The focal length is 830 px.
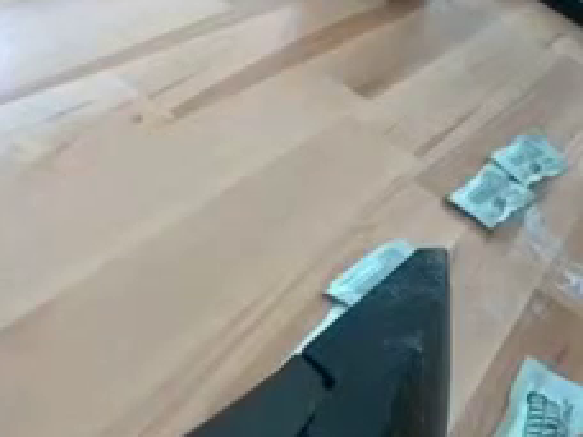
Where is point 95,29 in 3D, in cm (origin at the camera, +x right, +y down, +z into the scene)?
(-9.3, -9.3, 42.7)

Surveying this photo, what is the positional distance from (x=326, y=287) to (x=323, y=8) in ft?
0.823

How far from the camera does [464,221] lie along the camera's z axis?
40.6 centimetres

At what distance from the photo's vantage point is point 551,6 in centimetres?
70.6

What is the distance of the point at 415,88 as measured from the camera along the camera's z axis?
0.494 metres

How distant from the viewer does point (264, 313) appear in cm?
32.1

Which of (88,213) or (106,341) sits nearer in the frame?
(106,341)

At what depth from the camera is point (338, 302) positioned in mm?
335

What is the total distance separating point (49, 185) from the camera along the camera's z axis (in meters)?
0.337

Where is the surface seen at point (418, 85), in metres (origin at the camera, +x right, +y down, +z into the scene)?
(0.077, -0.081, 0.498)

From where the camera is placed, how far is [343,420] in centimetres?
6.6

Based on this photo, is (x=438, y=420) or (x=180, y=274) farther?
(x=180, y=274)

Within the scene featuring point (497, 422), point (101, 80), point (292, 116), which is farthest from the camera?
point (292, 116)

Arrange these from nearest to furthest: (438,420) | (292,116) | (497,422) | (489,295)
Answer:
1. (438,420)
2. (497,422)
3. (489,295)
4. (292,116)

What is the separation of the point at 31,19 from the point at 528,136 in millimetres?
280

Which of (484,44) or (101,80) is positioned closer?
(101,80)

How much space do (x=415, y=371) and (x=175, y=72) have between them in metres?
0.362

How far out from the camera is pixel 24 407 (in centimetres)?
26.5

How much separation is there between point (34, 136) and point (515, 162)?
254 millimetres

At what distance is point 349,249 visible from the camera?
1.190ft

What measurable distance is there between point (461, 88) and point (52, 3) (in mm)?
238

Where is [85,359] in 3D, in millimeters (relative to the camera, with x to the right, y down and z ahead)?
(-62, 43, 283)

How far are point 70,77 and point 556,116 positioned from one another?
1.012 ft
